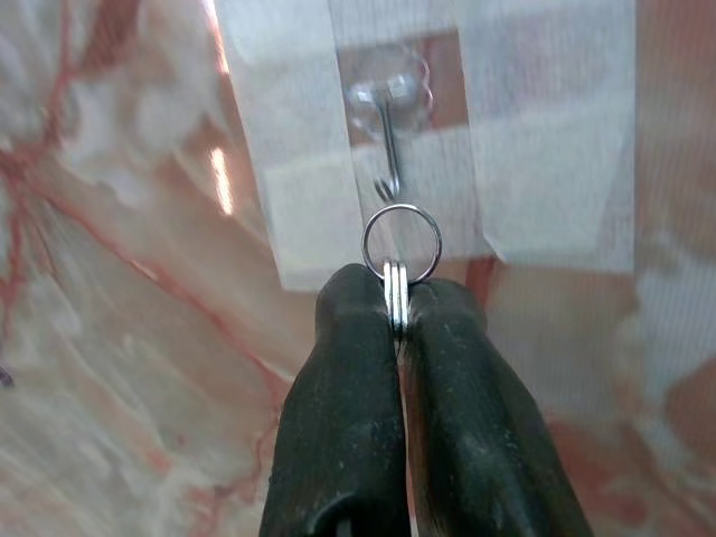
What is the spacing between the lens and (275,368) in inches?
6.70

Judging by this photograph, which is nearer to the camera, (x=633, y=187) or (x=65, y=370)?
(x=633, y=187)

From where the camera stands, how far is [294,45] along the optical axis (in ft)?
0.374

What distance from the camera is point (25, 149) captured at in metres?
0.173

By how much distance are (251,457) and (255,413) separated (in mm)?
29

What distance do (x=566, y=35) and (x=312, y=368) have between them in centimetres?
8.3

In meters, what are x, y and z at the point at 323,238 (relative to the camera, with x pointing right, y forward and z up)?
(-0.011, 0.134, 0.009)

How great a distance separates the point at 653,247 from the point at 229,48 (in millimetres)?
116

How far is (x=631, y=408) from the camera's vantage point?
121 millimetres

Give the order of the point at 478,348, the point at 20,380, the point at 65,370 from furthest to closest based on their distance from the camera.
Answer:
the point at 20,380, the point at 65,370, the point at 478,348

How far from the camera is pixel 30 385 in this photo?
0.261m

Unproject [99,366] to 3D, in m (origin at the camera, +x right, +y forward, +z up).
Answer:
(-0.126, 0.219, -0.046)

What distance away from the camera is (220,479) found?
8.68 inches

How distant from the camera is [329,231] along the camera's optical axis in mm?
132

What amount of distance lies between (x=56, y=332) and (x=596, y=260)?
236 millimetres

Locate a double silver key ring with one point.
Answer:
(402, 242)

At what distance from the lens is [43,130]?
16.4 centimetres

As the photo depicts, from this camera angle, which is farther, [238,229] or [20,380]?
[20,380]
